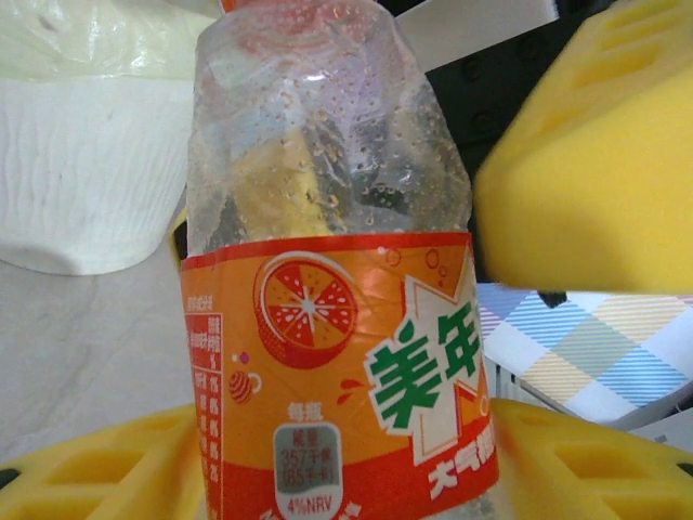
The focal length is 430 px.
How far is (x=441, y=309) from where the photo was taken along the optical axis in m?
0.060

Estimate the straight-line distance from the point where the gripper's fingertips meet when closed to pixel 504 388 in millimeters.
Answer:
659

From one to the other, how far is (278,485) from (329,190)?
0.041 meters

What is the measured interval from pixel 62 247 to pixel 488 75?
1.460 ft

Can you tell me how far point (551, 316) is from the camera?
2.133 feet

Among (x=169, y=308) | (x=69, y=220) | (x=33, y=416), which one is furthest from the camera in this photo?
(x=169, y=308)

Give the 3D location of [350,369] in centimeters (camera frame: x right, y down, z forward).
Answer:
(0.1, 1.4, 5.5)

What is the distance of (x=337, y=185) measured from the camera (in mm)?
63

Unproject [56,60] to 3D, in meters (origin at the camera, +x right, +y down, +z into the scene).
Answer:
(-0.204, -0.145, 0.302)

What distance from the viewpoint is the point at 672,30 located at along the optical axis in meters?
0.058

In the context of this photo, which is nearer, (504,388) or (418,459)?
(418,459)

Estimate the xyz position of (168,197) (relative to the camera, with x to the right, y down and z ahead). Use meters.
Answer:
(-0.192, -0.071, 0.474)

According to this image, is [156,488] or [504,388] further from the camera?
[504,388]

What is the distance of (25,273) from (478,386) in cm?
50.1

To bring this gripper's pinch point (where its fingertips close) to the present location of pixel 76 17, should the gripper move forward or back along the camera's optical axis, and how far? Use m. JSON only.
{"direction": "forward", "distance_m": 0.197}

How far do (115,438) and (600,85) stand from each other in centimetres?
9.3

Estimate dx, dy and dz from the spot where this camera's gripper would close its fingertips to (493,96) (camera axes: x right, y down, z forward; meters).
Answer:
(0.043, -0.083, 0.030)

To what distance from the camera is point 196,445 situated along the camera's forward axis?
80 millimetres

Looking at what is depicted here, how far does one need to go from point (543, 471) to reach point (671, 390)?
0.754m

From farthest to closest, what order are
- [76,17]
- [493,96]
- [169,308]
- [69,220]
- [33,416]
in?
1. [169,308]
2. [69,220]
3. [33,416]
4. [76,17]
5. [493,96]

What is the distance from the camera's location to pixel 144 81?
339mm

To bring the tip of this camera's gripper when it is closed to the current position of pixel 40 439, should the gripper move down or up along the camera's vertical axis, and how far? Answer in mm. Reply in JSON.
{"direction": "down", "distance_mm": 104}

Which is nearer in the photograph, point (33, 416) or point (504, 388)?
point (33, 416)

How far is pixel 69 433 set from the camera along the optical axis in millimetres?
342

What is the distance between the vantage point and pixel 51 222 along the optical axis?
15.96 inches

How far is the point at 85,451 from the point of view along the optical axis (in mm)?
69

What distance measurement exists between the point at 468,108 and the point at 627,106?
3.38 inches
